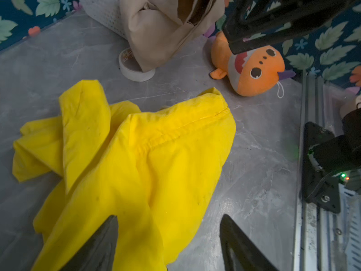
The tape roll at (134, 70) within 700 mm of the fingers' ends? Yes or no? Yes.
Would moving the gripper 110 mm in its pointing direction leave it still before the beige shorts at (160, 31)? Yes or no? Yes.
How far off is the orange plush fish at (252, 70) from the fingertips in each gripper direction? Answer in millimeters. Digits only. Use signs: + is right and up and forward. (194, 60, 309)
Do I correct left or right to get aligned with the beige shorts at (160, 31)? left
